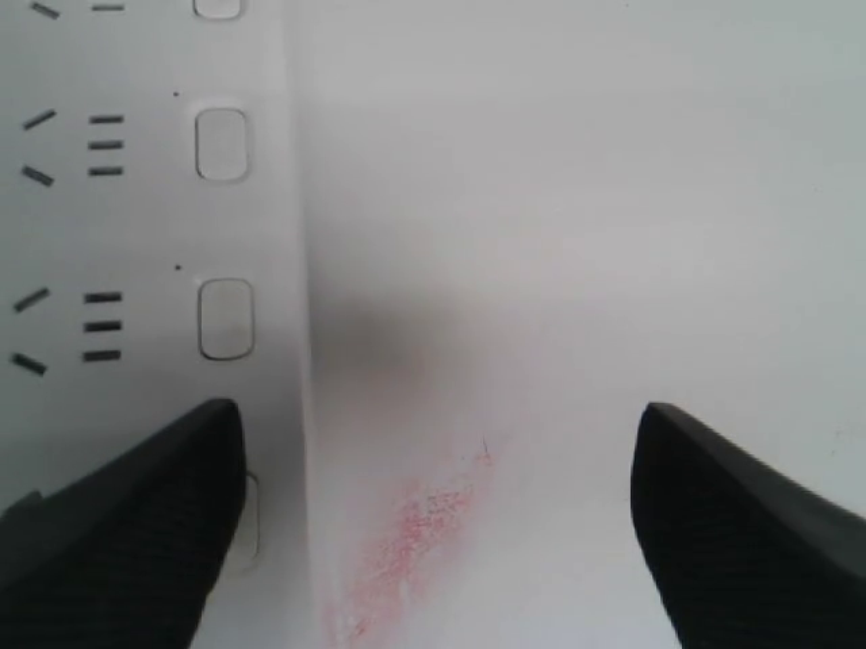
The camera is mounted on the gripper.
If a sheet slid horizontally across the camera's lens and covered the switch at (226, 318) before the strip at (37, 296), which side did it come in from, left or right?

Right.

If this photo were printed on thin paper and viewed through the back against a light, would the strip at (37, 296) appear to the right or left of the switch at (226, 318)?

Right.

